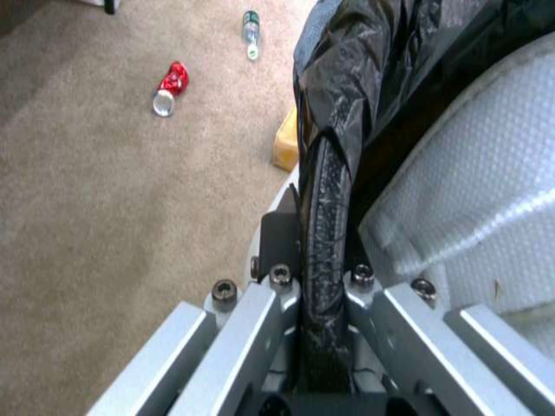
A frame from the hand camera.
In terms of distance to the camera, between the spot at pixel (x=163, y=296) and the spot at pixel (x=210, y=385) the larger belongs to the spot at pixel (x=163, y=296).
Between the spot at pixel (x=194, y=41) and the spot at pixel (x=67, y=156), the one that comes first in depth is the spot at pixel (x=67, y=156).
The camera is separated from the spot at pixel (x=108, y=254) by 0.521 m.
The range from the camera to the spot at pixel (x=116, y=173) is 0.598 m.
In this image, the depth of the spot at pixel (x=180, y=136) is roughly 0.703 m.
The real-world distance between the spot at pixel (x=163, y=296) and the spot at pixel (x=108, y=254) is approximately 0.117 m.
